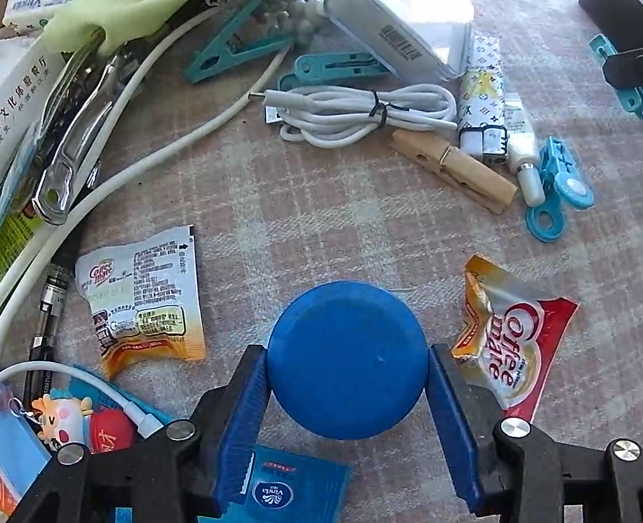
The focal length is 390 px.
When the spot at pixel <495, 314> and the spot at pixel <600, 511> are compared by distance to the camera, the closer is the spot at pixel <600, 511>.
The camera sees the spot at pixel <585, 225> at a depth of 6.2 inches.
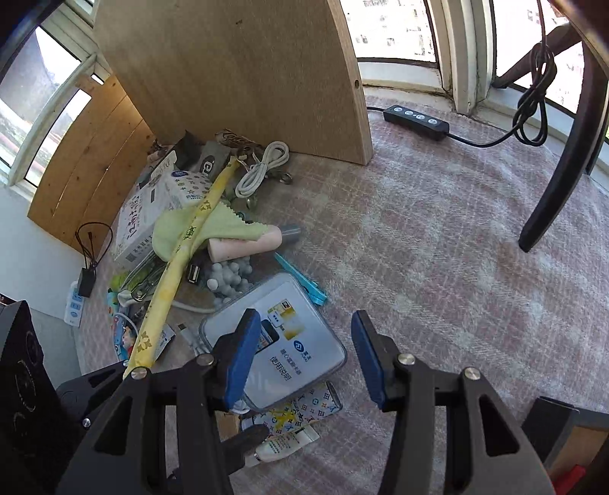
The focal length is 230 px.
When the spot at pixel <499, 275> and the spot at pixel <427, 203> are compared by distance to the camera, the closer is the spot at pixel <499, 275>.
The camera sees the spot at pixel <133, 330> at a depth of 9.2 inches.
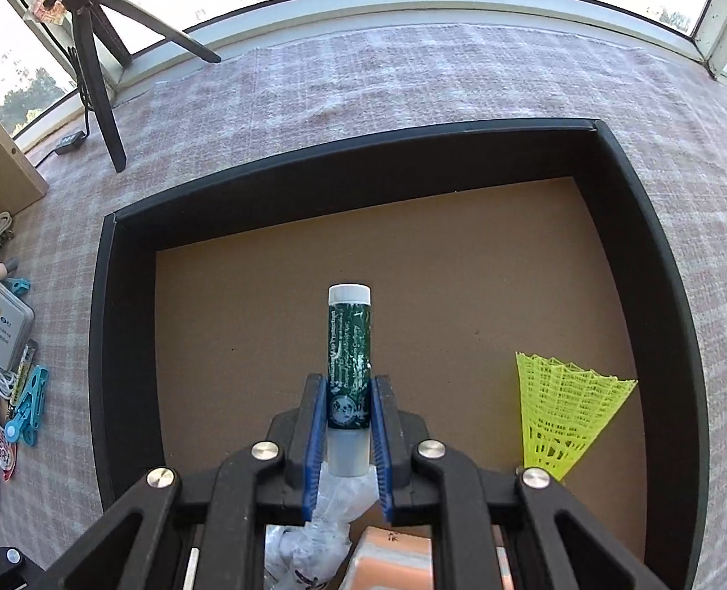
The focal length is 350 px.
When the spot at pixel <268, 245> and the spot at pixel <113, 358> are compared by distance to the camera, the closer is the spot at pixel <113, 358>.
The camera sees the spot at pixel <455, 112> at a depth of 8.6 inches.
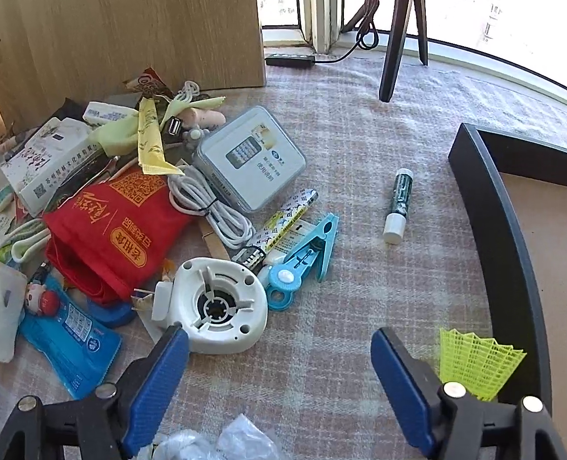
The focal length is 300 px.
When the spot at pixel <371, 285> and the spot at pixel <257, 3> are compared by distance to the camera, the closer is the spot at pixel <371, 285>.
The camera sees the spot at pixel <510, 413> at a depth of 2.1 inches.
